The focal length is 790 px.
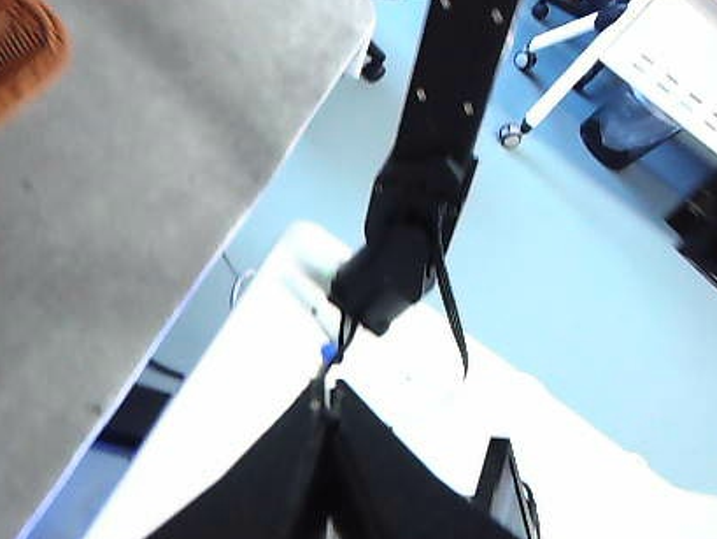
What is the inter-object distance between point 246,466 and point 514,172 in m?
2.314

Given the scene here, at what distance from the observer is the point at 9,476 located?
41.9 cm

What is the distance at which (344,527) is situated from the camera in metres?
0.108

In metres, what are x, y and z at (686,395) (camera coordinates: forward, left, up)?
(2.236, -0.894, -0.344)

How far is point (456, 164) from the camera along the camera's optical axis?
496 millimetres

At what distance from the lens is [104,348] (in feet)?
1.598

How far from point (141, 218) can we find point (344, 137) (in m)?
1.476

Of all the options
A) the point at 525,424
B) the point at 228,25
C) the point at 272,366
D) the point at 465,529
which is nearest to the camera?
the point at 465,529

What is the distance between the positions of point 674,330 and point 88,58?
2.129m

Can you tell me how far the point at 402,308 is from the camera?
57.8cm

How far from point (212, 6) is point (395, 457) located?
0.696m

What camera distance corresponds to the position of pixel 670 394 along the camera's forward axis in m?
2.196

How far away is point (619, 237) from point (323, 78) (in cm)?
191.3

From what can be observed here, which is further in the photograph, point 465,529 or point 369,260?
point 369,260

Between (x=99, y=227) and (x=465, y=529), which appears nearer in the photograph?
(x=465, y=529)

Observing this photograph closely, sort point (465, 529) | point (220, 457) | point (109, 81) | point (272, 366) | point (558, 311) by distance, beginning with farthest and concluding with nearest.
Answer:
point (558, 311) > point (109, 81) > point (272, 366) > point (220, 457) > point (465, 529)

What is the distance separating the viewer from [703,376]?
2.334 meters

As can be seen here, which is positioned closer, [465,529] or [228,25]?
[465,529]

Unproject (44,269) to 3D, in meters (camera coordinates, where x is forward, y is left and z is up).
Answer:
(0.493, 0.197, 0.000)

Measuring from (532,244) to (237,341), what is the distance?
1.751m

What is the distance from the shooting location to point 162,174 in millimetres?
588

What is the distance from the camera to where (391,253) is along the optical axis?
1.757 ft

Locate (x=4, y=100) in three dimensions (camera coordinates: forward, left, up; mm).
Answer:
(470, 213, 101)
